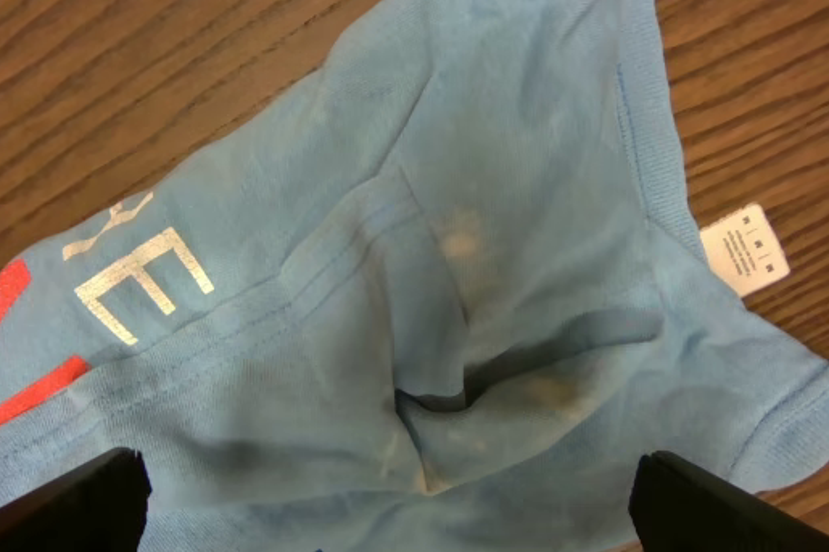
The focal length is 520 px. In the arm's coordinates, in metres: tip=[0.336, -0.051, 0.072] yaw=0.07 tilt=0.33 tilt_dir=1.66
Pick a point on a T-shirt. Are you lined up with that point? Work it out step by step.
T-shirt: at (391, 327)
Spot straight below the gripper: (391, 382)
Error right in the image ≈ -0.001 m
Error up in the image ≈ 0.016 m
Image right, in the arm's axes = (cos(yaw), sin(yaw)) = (cos(0.07), sin(0.07)) = (0.998, 0.070)
Image up, in the arm's axes = (-sin(yaw), cos(yaw)) = (-0.070, 0.998)
Move = error right · image right + error up · image up = -0.001 · (0.998, 0.070) + 0.016 · (-0.070, 0.998) = (-0.002, 0.016) m
Goal = tip + move = (0.336, -0.051) + (-0.002, 0.016) = (0.334, -0.035) m
Length of the move = √((-0.002)² + 0.016²) = 0.016 m
Lined up (within 0.02 m)? 0.016 < 0.02, so yes
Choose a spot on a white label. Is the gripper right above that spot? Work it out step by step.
White label: at (739, 238)
Spot straight below the gripper: (391, 382)
Error right in the image ≈ 0.113 m
Error up in the image ≈ 0.043 m
Image right, in the arm's axes = (cos(yaw), sin(yaw)) = (cos(0.07), sin(0.07)) = (0.998, 0.070)
Image up, in the arm's axes = (-sin(yaw), cos(yaw)) = (-0.070, 0.998)
Move = error right · image right + error up · image up = 0.113 · (0.998, 0.070) + 0.043 · (-0.070, 0.998) = (0.110, 0.051) m
Goal = tip + move = (0.336, -0.051) + (0.110, 0.051) = (0.446, 0.000) m
Length of the move = √(0.110² + 0.051²) = 0.121 m
Lined up (within 0.02 m)? 0.121 ≥ 0.02, so no
